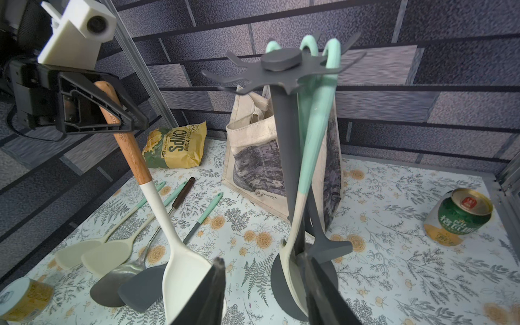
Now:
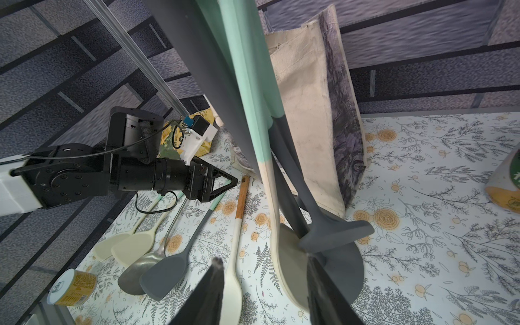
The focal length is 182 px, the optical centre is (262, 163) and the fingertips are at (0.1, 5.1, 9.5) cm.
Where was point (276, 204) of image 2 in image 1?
[298, 224]
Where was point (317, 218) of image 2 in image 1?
[321, 237]
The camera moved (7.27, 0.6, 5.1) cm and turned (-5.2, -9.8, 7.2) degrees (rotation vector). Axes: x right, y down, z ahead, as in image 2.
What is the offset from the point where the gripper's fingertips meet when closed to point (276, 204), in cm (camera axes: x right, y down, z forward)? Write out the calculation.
Match in image 1: (298, 224)
Lens distortion: small
With the camera's turn undone = (298, 224) rotated by (5.2, 9.8, -7.2) degrees = (337, 202)
Shift in x = 337 - 276 = 61 px
Pixels from centre = 337 - 262 = 75 px
Depth = (focal length * move right - pixels from centre * move ahead) / shift = (182 * 7.27 - 75 * 5.1) / 61 = (1323.14 - 382.5) / 61 = 940.64 / 61 = 15.4 cm
Right of the camera ≈ 1.2 cm
Down from the camera ≈ 3.2 cm
From the fingertips = (right, down, depth) - fingertips = (1.2, 3.2, 15.4) - (0.1, 5.1, 9.5) = (1.1, -1.9, 5.9) cm
Between the fingers? no
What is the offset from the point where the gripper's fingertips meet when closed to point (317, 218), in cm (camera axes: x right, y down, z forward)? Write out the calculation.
Match in image 1: (321, 237)
Lens distortion: small
With the camera's turn undone = (321, 237) rotated by (5.2, 9.8, -7.2) degrees = (364, 213)
Shift in x = 364 - 317 = 47 px
Pixels from centre = 364 - 262 = 102 px
Depth = (focal length * move right - pixels from centre * move ahead) / shift = (182 * 7.27 - 102 * 5.1) / 47 = (1323.14 - 520.2) / 47 = 802.94 / 47 = 17.1 cm
Right of the camera ≈ 5.1 cm
Down from the camera ≈ 4.8 cm
From the fingertips = (right, down, depth) - fingertips = (5.1, 4.8, 17.1) - (0.1, 5.1, 9.5) = (5.0, -0.3, 7.6) cm
Between the fingers? no
